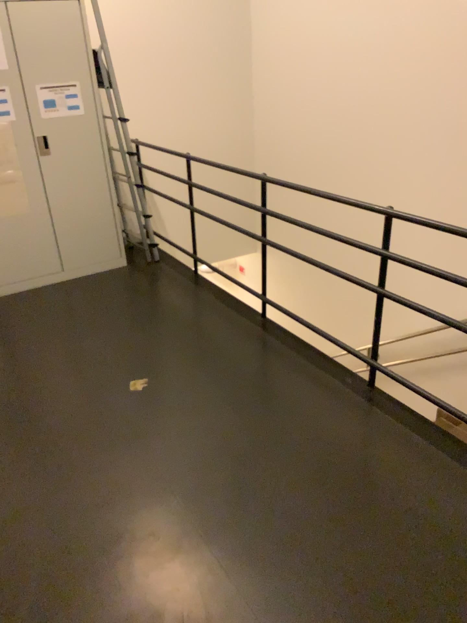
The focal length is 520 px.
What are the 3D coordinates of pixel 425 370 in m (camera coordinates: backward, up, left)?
(-3.83, -0.48, -1.42)

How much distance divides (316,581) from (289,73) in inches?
152

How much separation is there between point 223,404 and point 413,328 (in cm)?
200

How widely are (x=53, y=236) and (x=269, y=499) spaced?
270 centimetres

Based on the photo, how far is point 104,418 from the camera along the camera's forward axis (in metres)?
2.42

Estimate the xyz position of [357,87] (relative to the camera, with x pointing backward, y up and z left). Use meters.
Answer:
(-3.71, 1.55, -0.89)

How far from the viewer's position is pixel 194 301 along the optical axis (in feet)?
11.7

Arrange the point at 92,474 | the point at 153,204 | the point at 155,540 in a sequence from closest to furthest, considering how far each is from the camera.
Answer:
the point at 155,540 < the point at 92,474 < the point at 153,204

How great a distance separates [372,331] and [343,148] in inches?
80.6

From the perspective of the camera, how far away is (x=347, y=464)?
2.07 meters

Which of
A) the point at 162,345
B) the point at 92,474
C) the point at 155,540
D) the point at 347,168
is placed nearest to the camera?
the point at 155,540

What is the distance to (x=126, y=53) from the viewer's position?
414 cm

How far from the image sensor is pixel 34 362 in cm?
291

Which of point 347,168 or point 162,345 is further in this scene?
point 347,168

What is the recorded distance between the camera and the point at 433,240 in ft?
11.7

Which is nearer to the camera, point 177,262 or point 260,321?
point 260,321

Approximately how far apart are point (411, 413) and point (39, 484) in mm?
1600

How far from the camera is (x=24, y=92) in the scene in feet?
11.2

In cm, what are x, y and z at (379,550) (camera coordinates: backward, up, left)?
(-171, -81, -48)

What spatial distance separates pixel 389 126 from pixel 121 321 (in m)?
2.23

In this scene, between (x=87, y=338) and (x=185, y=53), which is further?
(x=185, y=53)

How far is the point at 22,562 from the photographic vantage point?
5.69 ft

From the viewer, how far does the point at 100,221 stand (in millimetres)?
3994
